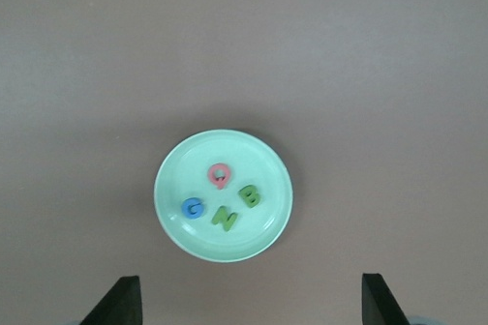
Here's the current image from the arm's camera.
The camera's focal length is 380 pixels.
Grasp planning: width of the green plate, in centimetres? 19.8 cm
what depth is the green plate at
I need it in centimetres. 56.6 cm
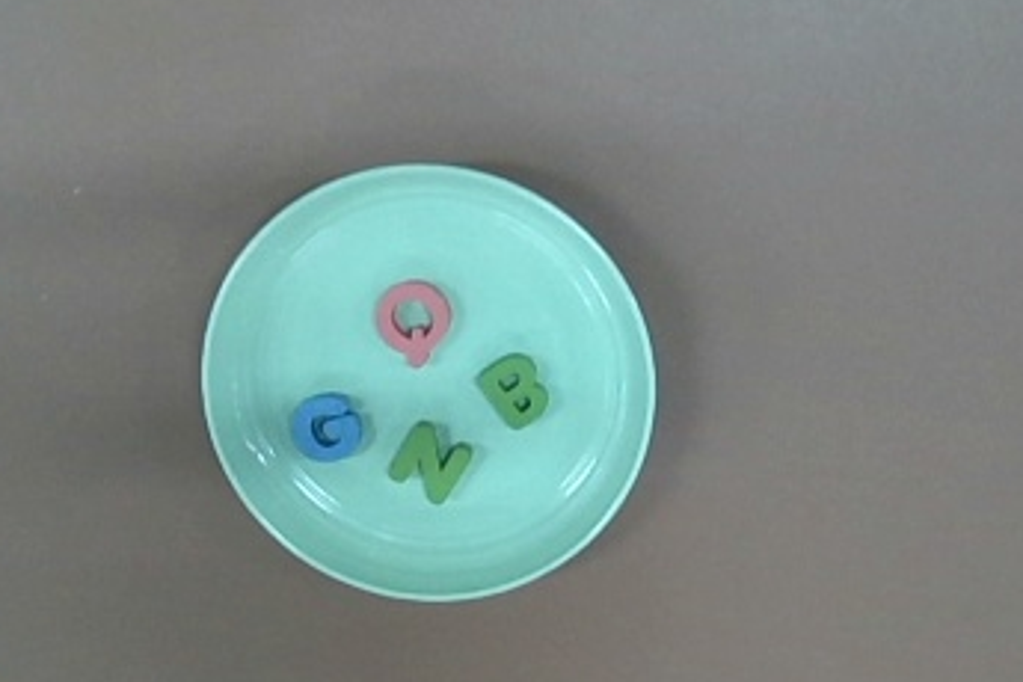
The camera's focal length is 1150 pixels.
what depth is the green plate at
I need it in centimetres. 51.5 cm
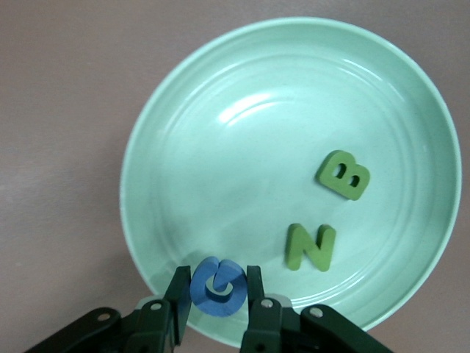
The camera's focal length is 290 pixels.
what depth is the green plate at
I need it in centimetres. 17.6 cm
